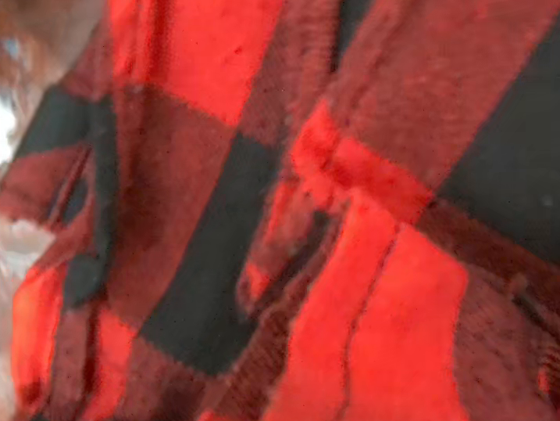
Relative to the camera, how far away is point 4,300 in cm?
11.5

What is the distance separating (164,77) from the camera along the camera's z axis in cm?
8.4

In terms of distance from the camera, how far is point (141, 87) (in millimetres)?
84

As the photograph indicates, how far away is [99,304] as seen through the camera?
8.9 cm

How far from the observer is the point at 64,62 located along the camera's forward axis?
0.329ft

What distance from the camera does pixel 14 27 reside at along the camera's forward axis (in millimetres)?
101

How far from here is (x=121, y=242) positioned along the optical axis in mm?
87

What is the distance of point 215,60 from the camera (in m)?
0.081

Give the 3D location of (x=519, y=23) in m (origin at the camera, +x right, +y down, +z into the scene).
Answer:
(0.031, -0.023, 0.066)

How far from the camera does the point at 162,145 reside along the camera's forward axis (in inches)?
3.36
